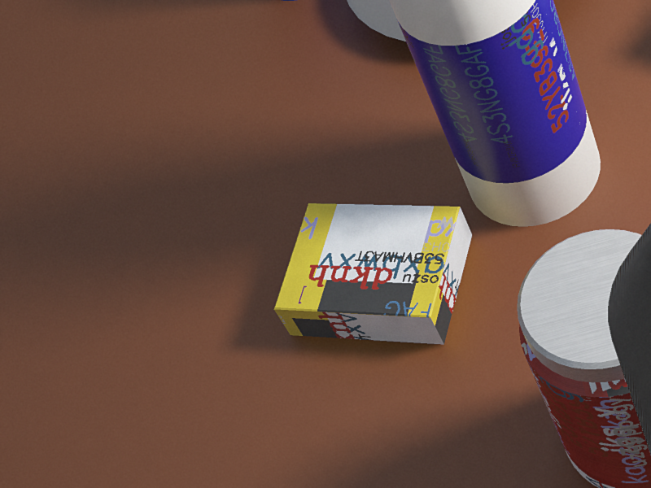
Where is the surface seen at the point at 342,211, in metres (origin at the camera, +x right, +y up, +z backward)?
(0.009, 0.019, -0.866)

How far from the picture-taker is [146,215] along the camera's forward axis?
3.127 ft

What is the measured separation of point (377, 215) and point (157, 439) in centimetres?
17.4

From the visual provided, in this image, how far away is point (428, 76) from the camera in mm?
776

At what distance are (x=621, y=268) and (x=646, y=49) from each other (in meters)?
0.402

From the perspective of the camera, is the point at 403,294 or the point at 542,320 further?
the point at 403,294

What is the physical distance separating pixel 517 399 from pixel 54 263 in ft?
1.052

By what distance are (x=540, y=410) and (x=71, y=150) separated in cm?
38.7

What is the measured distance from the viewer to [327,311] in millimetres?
828

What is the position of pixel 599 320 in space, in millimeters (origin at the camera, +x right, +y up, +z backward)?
(117, -33, -657)

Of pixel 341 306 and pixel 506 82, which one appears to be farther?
pixel 341 306

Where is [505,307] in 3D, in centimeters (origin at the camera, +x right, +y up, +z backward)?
(9.7, -3.4, -82.6)

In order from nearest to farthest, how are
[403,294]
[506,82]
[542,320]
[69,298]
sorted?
1. [542,320]
2. [506,82]
3. [403,294]
4. [69,298]

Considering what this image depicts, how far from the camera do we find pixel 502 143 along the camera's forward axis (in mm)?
796

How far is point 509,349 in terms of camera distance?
81.0cm

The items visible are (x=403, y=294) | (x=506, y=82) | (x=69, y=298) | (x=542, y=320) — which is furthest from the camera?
(x=69, y=298)

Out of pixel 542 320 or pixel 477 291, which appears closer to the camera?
pixel 542 320

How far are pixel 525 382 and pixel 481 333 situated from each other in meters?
0.041

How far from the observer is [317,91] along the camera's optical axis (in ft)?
3.176

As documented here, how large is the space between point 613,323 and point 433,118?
0.418m

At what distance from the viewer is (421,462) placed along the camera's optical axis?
787 millimetres

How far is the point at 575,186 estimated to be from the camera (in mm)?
839

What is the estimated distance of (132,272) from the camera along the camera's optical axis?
3.050 ft
